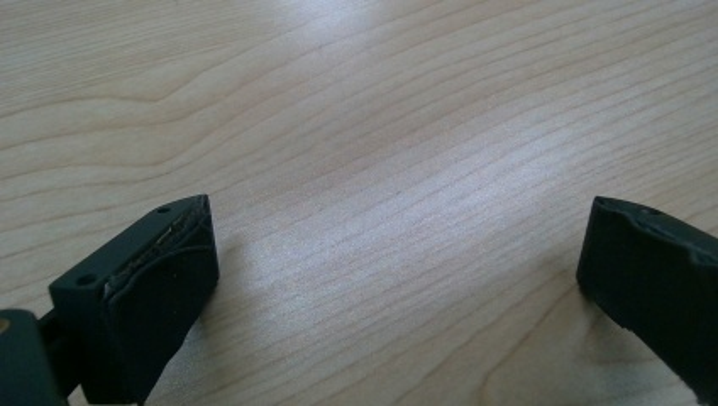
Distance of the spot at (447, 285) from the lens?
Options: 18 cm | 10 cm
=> 10 cm
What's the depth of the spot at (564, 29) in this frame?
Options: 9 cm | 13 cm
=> 13 cm
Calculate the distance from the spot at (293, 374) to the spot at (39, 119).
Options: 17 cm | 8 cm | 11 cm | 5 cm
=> 11 cm
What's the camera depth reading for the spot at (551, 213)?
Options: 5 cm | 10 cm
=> 10 cm
